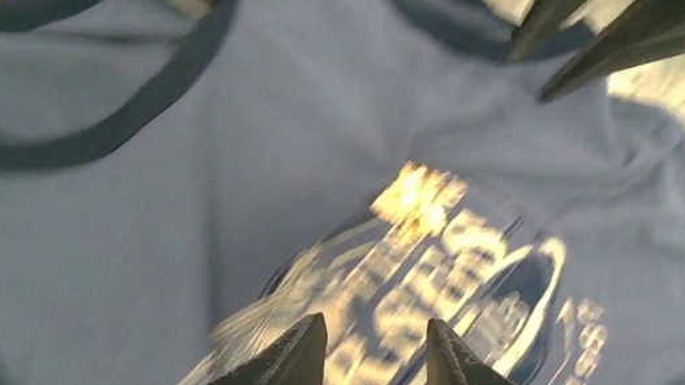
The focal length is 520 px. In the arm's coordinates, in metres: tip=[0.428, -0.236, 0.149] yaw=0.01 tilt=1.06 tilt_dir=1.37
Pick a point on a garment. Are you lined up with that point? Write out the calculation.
Garment: pixel (183, 175)
Spot straight below the gripper: (301, 333)
Gap right in the picture ~ -0.062 m
Gap up in the picture ~ 0.077 m
Picture right, in the arm's axes = (cos(yaw), sin(yaw)) = (cos(0.01), sin(0.01)) = (1.000, 0.010)
Picture up, in the arm's axes = (-sin(yaw), cos(yaw)) = (-0.010, 1.000)
Move = gap right * picture right + gap up * picture up = -0.062 * (1.000, 0.010) + 0.077 * (-0.010, 1.000) = (-0.063, 0.076) m
New position = tip + move = (0.428, -0.236) + (-0.063, 0.076) = (0.365, -0.160) m
Distance to move = sqrt((-0.063)**2 + 0.076**2) = 0.099 m
Lined up (within 0.02 m)? 0.099 >= 0.02, so no
